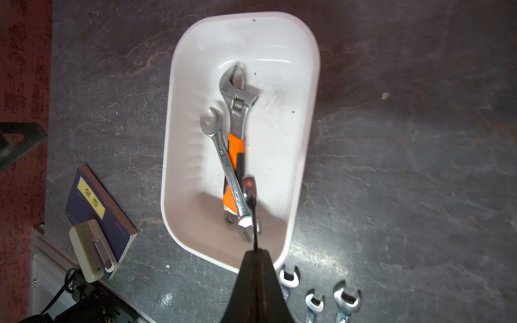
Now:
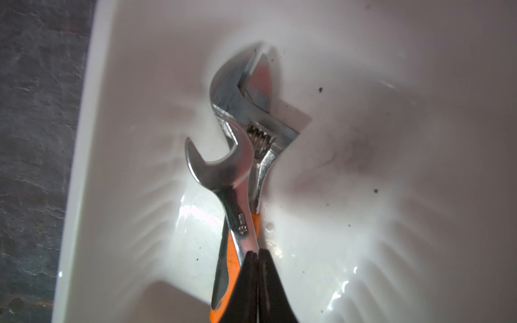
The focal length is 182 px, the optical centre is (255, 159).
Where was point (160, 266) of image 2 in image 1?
[202, 183]
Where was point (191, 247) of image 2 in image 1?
[215, 168]
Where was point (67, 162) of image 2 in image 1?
[163, 141]
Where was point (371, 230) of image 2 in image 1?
[294, 131]
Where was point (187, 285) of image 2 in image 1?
[215, 191]
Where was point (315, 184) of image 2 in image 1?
[264, 117]
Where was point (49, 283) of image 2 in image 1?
[157, 207]
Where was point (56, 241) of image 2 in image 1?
[159, 183]
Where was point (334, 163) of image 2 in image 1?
[269, 104]
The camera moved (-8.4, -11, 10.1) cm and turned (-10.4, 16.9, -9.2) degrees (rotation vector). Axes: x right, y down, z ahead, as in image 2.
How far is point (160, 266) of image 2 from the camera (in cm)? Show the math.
In image 1: (202, 183)
Lens distortion: small, but non-square pixels can throw off triangulation
Depth: about 14.1 cm
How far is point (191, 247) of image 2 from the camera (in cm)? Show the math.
In image 1: (215, 168)
Lens distortion: small, but non-square pixels can throw off triangulation
Depth: about 13.6 cm
